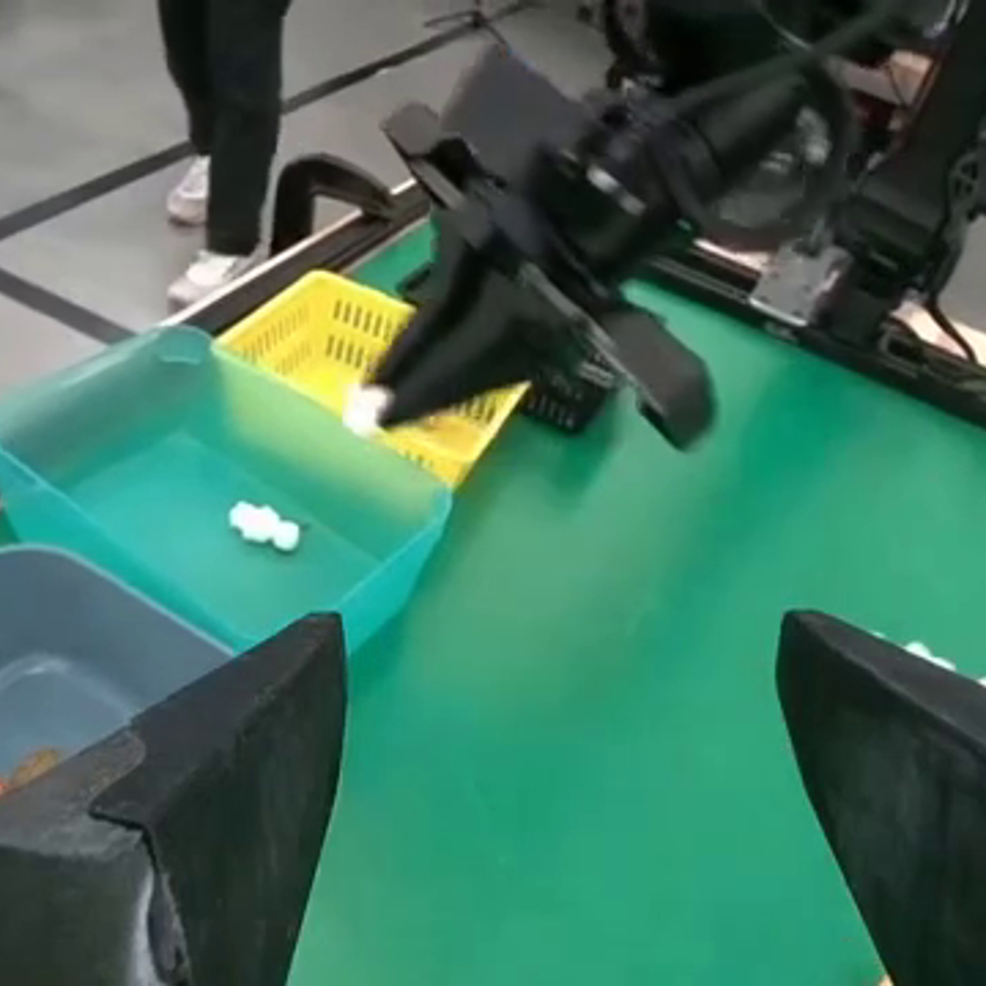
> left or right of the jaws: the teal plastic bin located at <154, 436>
Left
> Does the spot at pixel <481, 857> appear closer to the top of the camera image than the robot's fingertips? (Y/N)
N
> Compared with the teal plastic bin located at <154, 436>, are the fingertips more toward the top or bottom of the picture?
Bottom
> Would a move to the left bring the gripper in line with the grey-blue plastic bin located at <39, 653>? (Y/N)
Y
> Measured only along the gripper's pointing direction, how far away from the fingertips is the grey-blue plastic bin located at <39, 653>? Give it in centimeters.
22.8 cm
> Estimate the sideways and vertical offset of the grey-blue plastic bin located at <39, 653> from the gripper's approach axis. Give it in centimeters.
Left by 19.6 cm / down by 13.1 cm
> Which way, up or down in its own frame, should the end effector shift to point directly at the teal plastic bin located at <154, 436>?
Down
